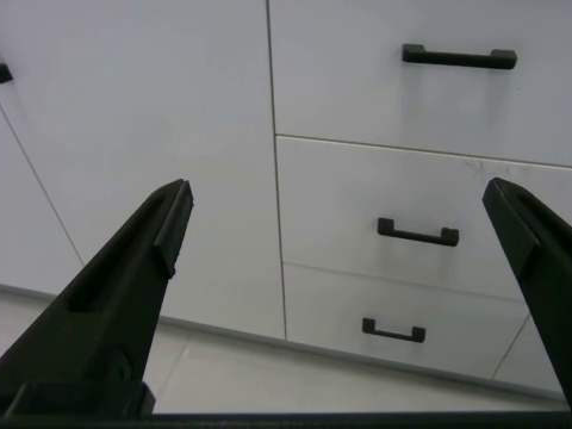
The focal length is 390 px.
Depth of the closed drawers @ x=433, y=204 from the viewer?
47.4cm.
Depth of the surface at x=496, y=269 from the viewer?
51.0cm.
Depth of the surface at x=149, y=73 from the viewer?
46.3cm.
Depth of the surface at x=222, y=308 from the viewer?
69.4cm.
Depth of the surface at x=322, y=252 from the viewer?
56.3cm.
